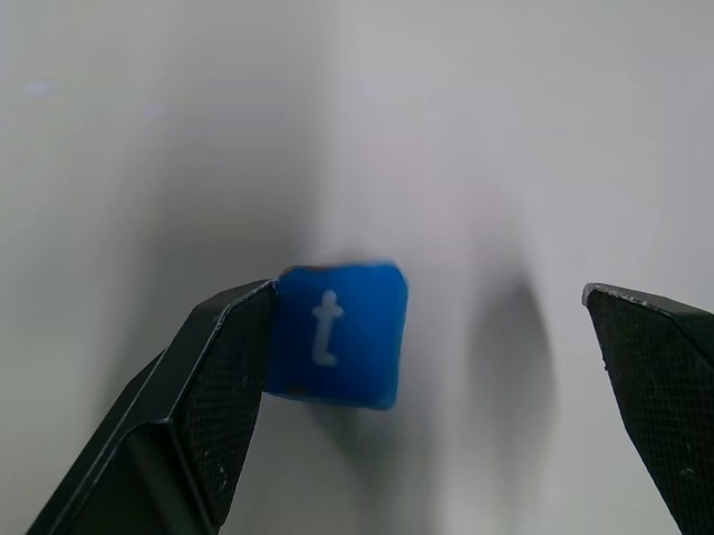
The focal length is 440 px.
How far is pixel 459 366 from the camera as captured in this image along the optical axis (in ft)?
0.36

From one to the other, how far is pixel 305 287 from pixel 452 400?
46 millimetres

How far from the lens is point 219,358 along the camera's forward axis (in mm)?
69

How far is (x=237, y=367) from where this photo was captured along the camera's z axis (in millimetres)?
76

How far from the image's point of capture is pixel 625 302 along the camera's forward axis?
0.08 m

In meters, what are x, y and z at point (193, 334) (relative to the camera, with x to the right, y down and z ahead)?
(-0.025, 0.011, 0.069)

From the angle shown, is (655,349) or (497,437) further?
(497,437)

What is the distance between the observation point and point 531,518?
0.330ft

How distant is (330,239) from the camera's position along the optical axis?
0.397 ft

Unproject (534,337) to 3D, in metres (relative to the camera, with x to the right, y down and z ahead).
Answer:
(0.048, 0.018, 0.115)

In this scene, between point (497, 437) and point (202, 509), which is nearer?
point (202, 509)

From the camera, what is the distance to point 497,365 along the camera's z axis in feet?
0.36

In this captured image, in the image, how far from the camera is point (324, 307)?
0.10m

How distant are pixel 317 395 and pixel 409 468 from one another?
0.095ft

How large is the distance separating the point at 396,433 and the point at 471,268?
48 millimetres

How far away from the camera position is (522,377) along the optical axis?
4.38 inches

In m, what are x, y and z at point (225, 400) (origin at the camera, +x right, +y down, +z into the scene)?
(-0.020, 0.021, 0.070)

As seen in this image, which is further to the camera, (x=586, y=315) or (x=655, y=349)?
(x=586, y=315)

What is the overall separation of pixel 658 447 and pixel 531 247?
62 millimetres

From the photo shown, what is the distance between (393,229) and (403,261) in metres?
0.01
